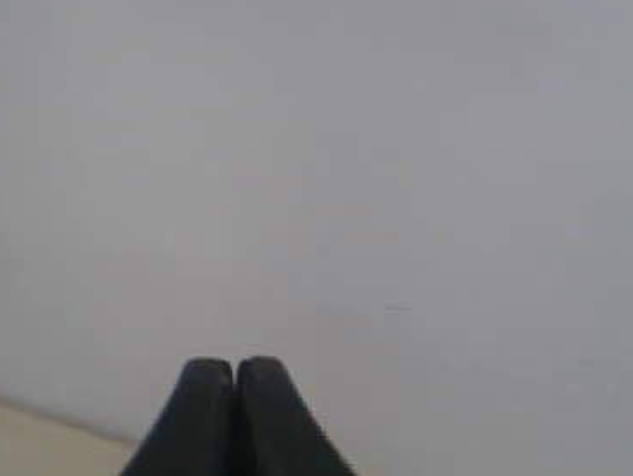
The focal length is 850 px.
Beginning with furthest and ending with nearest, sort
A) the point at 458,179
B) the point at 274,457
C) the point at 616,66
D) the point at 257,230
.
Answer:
the point at 257,230 → the point at 458,179 → the point at 616,66 → the point at 274,457

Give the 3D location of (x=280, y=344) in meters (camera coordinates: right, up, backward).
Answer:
(-0.019, -0.054, -0.439)

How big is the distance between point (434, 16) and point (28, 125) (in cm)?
20.6

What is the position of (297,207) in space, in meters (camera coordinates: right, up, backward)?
(-0.008, 0.013, -0.376)

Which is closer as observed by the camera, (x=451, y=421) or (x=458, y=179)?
(x=458, y=179)

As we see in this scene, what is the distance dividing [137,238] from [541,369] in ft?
0.647

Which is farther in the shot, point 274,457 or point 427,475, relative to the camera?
point 427,475

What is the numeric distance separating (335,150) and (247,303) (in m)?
0.111

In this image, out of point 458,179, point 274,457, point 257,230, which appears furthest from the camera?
point 257,230

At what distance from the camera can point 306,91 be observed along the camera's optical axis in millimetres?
336

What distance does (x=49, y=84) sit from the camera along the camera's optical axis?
1.236 ft

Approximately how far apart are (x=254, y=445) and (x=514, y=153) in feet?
0.826

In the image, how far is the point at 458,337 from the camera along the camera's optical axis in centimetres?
39.4

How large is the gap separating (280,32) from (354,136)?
52 mm

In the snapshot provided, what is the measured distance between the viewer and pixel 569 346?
14.81 inches

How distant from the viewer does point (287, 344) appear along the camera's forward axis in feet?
1.434

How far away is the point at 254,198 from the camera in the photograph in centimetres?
38.2

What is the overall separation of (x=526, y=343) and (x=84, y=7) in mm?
235

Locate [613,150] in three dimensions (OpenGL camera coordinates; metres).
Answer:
(0.103, 0.031, -0.313)

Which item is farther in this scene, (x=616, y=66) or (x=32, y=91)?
(x=32, y=91)

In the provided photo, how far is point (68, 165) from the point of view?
0.406 metres

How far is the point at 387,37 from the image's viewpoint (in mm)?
311

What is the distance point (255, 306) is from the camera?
42.7cm
